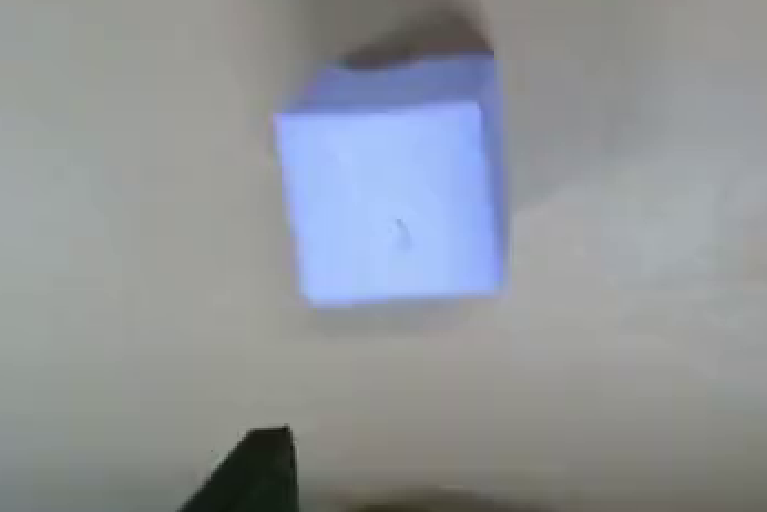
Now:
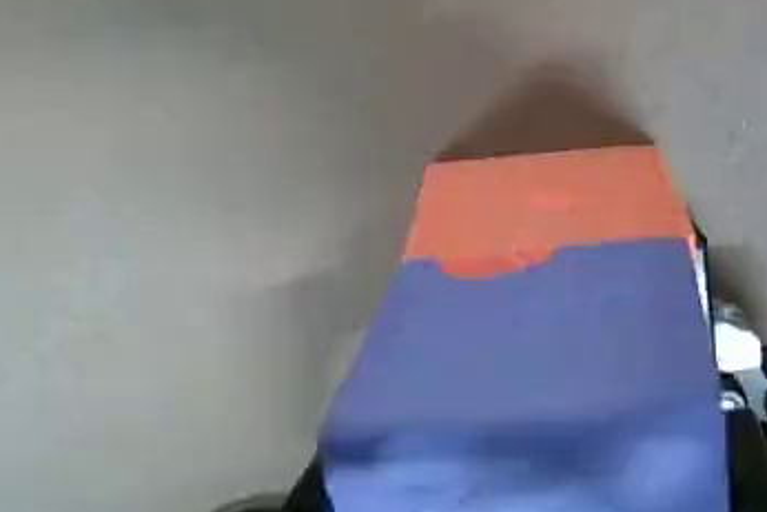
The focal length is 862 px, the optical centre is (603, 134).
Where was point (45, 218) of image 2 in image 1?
out of view
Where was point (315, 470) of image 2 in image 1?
on the gripper
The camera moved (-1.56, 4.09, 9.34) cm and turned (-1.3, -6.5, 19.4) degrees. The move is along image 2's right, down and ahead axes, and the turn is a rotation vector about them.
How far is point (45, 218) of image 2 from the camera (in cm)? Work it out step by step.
In image 1: out of view, so can't triangulate
Depth by eye ≈ 23.2 cm
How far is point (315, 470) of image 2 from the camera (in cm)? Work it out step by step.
In image 1: it moves with the camera, so can't triangulate
Depth by eye ≈ 12.2 cm
